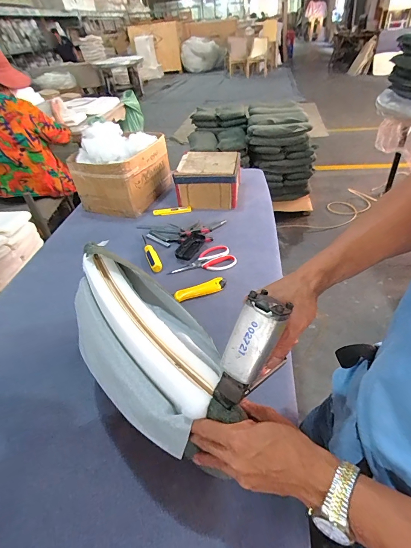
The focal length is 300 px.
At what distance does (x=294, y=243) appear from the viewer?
220.6 cm

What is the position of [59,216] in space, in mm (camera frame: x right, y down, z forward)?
(-1057, -419, 2180)

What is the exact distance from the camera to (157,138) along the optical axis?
1115 mm

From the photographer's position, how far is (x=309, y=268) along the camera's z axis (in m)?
0.37

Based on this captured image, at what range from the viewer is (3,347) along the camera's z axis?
663 millimetres

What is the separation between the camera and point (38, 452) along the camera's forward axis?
0.51 m

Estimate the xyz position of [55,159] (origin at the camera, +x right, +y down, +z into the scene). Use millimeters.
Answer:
(-1018, -780, 2047)

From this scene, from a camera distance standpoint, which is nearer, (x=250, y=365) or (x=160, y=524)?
(x=250, y=365)

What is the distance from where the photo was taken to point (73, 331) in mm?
691

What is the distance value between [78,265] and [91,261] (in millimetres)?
359

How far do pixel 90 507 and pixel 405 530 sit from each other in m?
0.41

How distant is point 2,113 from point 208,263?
5.900 ft

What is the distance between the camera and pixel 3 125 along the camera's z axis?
1787mm

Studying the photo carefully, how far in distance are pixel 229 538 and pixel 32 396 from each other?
0.43 metres

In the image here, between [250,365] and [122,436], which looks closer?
[250,365]

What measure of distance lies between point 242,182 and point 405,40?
1.46 m

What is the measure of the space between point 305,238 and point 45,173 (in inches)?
73.43

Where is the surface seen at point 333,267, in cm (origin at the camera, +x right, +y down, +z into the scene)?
(15.5, -0.8, 36.4)

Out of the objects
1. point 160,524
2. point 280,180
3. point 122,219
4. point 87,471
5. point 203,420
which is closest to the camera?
point 203,420

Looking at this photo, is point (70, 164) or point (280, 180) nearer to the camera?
point (70, 164)

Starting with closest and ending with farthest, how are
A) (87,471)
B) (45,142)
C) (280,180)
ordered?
(87,471) → (45,142) → (280,180)

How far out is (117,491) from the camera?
0.45m

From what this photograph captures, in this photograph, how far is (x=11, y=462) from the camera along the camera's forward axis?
1.635ft
